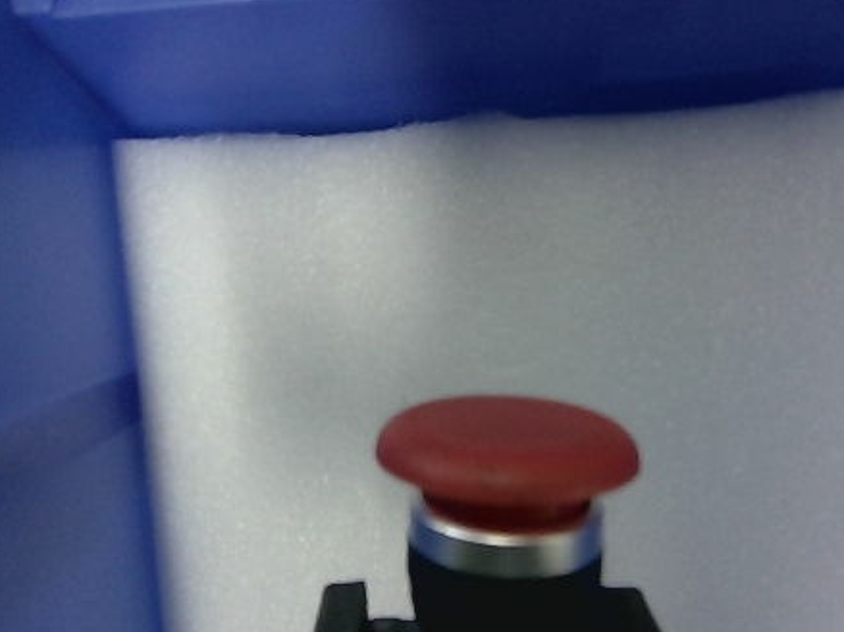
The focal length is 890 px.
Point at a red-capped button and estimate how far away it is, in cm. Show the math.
Location: (494, 463)
Endpoints: (382, 463), (638, 463)
Size in the image = 638 - 382 = 256 px
True size ≈ 4.3 cm
Depth = focal length × true size / size in the image = 890 × 4.3 / 256 = 14.9 cm
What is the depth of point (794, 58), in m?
0.187
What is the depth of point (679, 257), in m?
0.200
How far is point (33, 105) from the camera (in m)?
0.169
